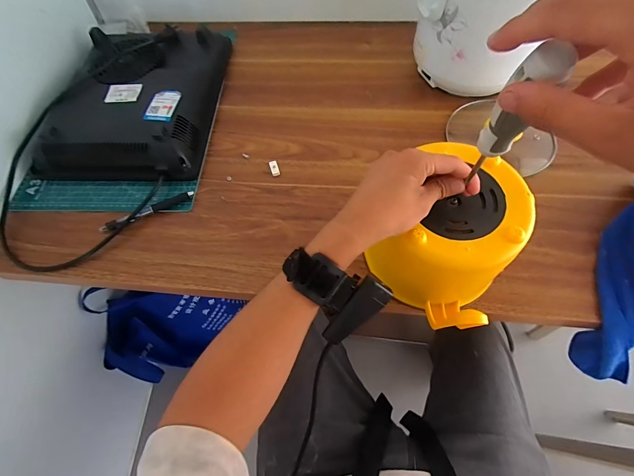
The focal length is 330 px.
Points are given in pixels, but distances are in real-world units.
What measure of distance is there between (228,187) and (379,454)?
443 millimetres

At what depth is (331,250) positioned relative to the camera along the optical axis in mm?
269

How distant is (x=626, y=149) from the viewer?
0.475 ft

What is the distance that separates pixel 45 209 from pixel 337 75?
54.3cm

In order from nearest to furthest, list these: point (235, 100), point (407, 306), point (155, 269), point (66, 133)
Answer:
point (407, 306) < point (155, 269) < point (66, 133) < point (235, 100)

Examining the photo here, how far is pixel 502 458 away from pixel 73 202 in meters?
0.739

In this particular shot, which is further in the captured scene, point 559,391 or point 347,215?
point 559,391

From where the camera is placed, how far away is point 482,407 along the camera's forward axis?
49.4 centimetres

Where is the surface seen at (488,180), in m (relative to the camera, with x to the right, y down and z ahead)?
(0.182, -0.061, 0.346)

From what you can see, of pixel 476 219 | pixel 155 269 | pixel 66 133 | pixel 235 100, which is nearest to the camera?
pixel 476 219

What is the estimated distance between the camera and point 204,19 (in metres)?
0.706

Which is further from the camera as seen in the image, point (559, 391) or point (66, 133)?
point (559, 391)

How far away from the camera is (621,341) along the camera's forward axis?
0.380 metres

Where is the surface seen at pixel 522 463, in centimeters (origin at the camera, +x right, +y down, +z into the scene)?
(28.8, 31.5, 45.8)

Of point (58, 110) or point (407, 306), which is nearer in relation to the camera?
point (407, 306)

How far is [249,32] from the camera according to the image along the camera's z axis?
70.7cm

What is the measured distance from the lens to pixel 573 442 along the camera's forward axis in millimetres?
737

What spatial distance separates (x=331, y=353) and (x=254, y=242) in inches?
10.41

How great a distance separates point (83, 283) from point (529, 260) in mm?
611

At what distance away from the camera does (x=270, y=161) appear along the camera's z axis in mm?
519

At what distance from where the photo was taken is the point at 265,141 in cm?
54.9

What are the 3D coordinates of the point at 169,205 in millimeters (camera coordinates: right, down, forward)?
(-222, -49, 492)

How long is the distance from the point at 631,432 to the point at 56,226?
4.722ft
